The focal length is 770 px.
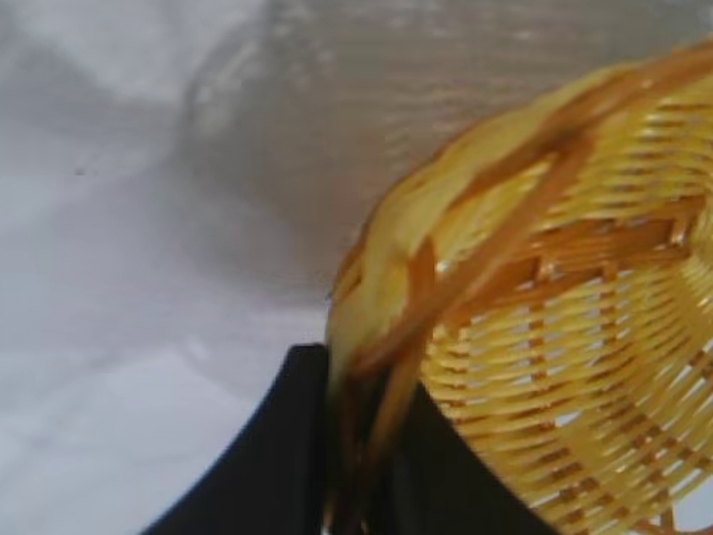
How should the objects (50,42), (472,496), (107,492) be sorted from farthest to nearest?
(107,492)
(50,42)
(472,496)

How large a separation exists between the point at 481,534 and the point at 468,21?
0.424 feet

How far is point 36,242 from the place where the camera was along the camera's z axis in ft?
0.490

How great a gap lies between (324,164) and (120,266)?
49mm

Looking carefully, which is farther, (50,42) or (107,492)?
(107,492)

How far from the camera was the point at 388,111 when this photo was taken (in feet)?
0.572

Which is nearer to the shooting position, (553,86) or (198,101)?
(198,101)

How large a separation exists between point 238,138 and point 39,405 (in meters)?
0.070

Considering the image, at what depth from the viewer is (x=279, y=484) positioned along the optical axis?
8.2cm

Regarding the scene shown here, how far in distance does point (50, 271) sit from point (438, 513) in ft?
0.343

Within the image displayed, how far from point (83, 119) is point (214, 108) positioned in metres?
0.026

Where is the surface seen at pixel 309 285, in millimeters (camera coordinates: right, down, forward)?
(-11, 4, 184)

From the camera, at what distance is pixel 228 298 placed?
0.175 metres

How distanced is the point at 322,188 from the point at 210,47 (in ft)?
0.135

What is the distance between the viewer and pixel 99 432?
17.3 cm

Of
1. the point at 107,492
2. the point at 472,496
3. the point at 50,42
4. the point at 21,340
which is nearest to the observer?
the point at 472,496

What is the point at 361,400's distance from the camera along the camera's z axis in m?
0.105

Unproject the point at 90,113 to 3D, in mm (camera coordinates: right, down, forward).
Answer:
(-50, -29, 144)

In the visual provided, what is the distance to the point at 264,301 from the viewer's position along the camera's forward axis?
0.180 m

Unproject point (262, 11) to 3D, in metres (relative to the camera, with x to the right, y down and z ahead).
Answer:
(-0.019, -0.051, 0.151)

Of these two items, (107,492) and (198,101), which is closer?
(198,101)

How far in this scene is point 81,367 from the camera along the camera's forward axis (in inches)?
6.49

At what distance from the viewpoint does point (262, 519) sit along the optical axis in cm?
7.6
